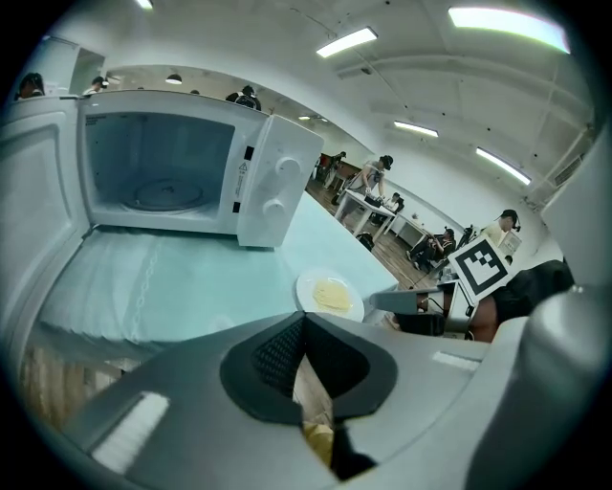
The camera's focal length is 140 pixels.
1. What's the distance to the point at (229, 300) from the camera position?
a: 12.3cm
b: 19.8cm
b
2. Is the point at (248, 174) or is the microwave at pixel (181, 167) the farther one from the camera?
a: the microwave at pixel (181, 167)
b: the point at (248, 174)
a
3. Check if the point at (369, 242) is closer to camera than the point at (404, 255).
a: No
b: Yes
b
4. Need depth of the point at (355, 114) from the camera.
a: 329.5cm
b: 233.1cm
a
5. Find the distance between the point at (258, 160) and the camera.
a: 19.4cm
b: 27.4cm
a
